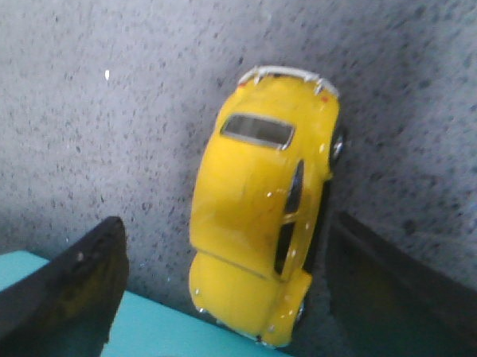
fingertips to the yellow beetle at (274, 145) along approach axis (mm): 25
lateral and vertical fingertip move to the yellow beetle at (274, 145) (mm): right by 18 and up by 27
